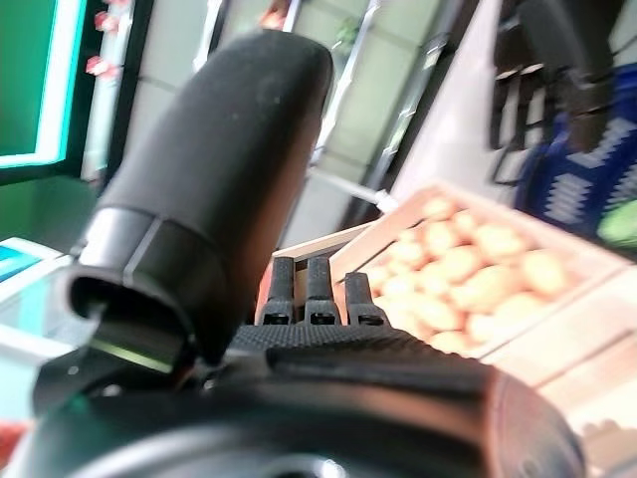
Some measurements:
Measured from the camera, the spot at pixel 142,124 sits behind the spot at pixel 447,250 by 5.9 feet.
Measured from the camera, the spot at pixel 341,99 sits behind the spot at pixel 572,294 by 6.2 feet.
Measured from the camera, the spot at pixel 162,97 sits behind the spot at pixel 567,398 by 6.4 feet.
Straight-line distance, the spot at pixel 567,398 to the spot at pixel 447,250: 0.9 feet.
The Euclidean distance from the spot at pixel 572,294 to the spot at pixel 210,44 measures 8.1 feet.
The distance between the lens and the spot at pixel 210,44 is 7.0 feet.
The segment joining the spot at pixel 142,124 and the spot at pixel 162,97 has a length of 0.9 feet.
